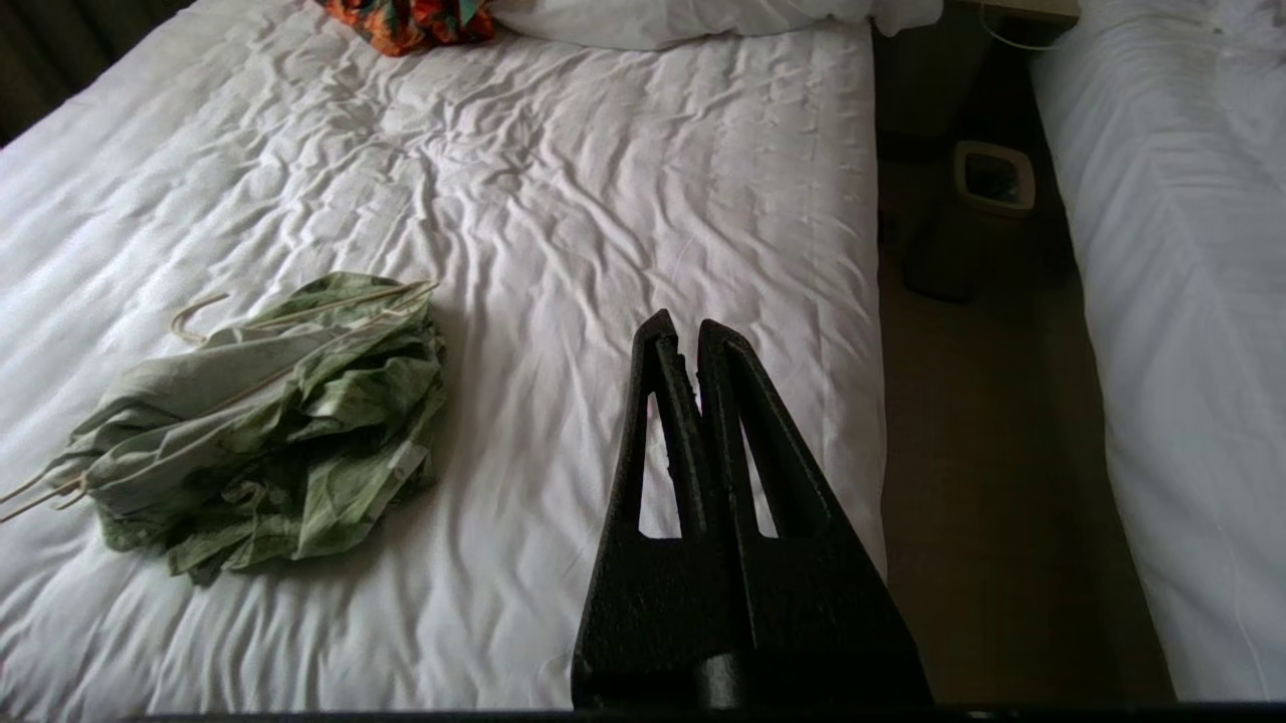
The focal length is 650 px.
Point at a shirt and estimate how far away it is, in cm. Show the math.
Position in the image: (282, 433)
Edges: (191, 350), (293, 560)
Apparent size = sqrt((293 - 191)**2 + (560 - 350)**2) = 233 px
True size ~ 20.2 cm
Distance = focal length * true size / apparent size = 650 * 20.2 / 233 = 56.4 cm
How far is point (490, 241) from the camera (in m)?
0.79
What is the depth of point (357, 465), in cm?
56.5
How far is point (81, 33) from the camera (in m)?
1.46
